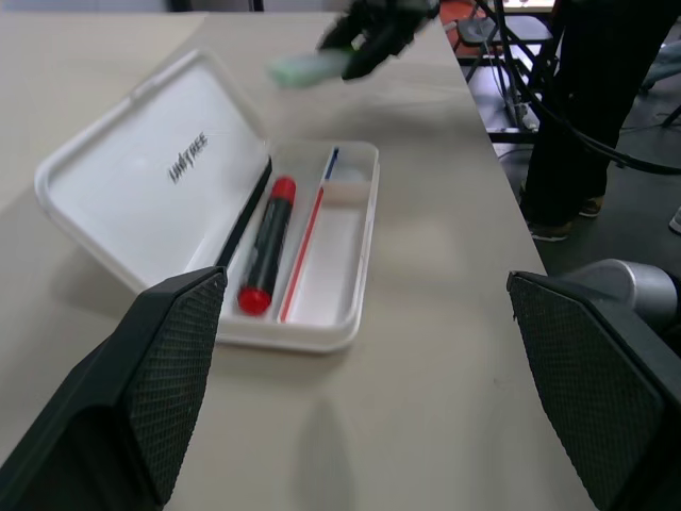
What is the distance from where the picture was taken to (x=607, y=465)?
6.7 cm

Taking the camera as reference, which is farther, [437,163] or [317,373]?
[437,163]

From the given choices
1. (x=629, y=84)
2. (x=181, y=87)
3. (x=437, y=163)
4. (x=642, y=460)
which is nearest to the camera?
(x=642, y=460)

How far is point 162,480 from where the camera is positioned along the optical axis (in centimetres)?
6.7

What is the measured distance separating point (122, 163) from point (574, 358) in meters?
0.205

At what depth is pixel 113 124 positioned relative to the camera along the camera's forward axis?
20.3cm

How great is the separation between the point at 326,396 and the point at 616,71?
102.0 cm

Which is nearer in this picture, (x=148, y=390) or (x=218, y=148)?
(x=148, y=390)

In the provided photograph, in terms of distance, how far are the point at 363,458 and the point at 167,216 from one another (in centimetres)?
15.2

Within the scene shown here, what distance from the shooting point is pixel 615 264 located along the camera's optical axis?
38.4 centimetres

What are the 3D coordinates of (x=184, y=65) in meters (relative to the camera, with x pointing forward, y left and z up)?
(0.256, 0.096, 0.118)

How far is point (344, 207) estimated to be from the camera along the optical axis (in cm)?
29.3

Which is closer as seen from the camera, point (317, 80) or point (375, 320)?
point (375, 320)

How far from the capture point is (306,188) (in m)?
0.310

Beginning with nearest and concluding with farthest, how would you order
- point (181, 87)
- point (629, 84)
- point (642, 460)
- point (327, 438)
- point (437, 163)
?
point (642, 460), point (327, 438), point (181, 87), point (437, 163), point (629, 84)

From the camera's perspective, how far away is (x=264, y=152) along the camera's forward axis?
0.315m

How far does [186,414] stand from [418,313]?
16.2 cm

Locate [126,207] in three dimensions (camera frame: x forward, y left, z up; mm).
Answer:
(198, 102, 24)

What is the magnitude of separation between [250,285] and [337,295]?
47 mm

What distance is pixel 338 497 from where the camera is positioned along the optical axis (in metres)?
0.158

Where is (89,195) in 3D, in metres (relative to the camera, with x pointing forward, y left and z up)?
(0.183, 0.110, 0.027)

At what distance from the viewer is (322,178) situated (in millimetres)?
302

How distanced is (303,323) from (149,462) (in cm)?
15.1
